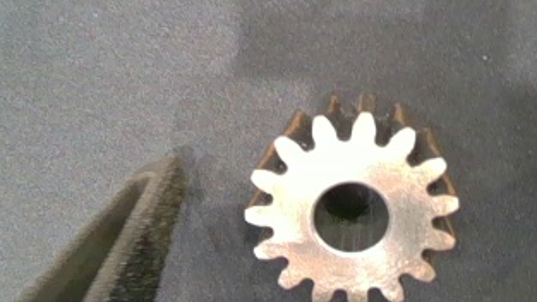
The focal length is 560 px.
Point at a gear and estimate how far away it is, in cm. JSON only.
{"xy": [354, 210], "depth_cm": 12.8}
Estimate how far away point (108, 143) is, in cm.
13.3
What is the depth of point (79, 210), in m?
0.140
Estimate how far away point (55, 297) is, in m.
0.085
